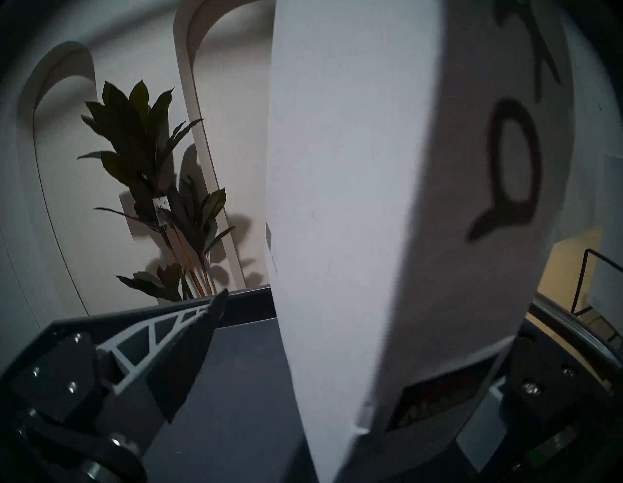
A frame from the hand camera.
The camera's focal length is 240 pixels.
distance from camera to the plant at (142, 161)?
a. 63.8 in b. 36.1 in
b
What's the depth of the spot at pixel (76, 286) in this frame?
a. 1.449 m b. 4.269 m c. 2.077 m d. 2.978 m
a
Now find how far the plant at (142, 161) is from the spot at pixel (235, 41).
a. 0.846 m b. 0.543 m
a
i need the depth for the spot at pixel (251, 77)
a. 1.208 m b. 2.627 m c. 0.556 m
a
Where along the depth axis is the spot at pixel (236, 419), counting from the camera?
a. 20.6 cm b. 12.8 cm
a
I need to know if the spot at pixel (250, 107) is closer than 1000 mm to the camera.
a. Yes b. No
b
